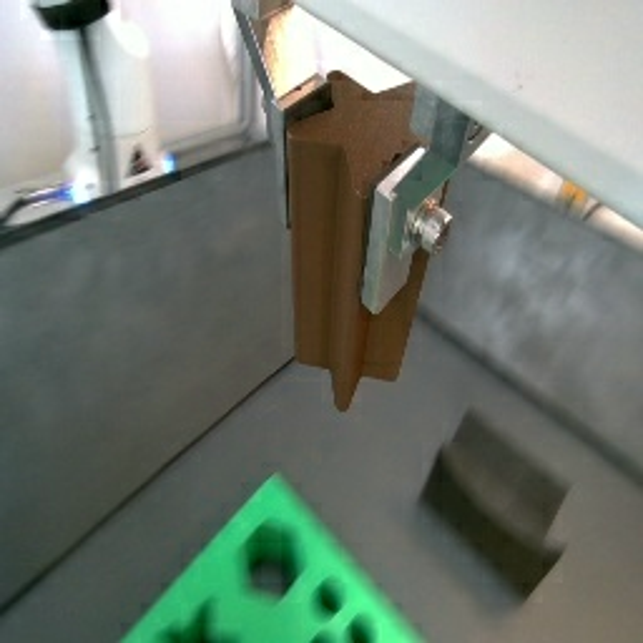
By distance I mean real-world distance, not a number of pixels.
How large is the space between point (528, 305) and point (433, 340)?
5.47 inches

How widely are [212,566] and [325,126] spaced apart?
0.285m

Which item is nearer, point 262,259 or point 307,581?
point 307,581

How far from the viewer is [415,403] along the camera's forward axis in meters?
0.519

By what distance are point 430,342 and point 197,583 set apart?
416 millimetres

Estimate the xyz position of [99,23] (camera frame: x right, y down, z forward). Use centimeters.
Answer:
(-26.6, -27.9, 48.2)

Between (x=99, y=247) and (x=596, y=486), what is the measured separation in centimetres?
60.3

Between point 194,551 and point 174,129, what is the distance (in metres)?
0.811

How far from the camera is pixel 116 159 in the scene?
1.817 feet

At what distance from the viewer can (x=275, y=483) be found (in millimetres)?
369

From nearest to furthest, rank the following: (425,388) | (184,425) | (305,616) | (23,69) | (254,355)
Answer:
(305,616)
(184,425)
(254,355)
(425,388)
(23,69)

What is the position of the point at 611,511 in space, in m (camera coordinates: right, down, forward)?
(0.348, 0.164, 0.456)

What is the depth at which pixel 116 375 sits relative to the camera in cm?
39.2

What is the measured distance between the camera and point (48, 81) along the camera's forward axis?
703 millimetres

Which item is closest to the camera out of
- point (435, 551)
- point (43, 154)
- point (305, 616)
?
point (305, 616)

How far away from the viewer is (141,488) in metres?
0.402

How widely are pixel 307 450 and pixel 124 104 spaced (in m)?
0.427

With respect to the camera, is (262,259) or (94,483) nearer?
(94,483)

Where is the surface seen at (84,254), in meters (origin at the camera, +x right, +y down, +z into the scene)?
(-0.226, -0.051, 0.384)

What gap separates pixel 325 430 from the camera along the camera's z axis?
1.559 ft

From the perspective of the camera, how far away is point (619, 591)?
0.399 metres

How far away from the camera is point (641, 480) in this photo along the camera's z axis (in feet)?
1.598

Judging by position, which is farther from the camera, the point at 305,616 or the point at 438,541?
the point at 438,541
